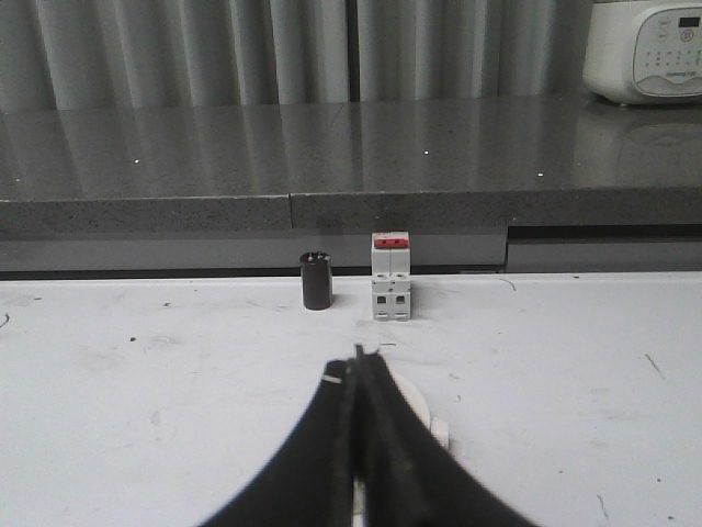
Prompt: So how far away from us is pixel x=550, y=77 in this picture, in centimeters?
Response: It's about 113.3cm away.

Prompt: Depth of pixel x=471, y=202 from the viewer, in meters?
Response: Maybe 0.545m.

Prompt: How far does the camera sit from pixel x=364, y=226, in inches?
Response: That's 22.4in.

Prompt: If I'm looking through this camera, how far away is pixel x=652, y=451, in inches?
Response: The depth is 13.7in.

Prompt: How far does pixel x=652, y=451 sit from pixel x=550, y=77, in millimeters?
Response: Best guess: 952mm.

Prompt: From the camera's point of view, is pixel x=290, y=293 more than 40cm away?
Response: yes

